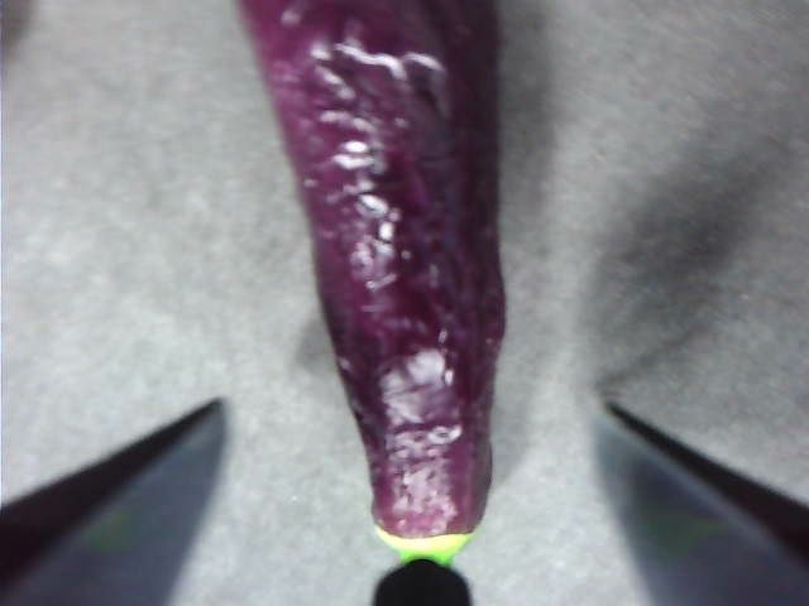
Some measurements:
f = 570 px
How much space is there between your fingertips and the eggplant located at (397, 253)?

Estimated at 48 millimeters.

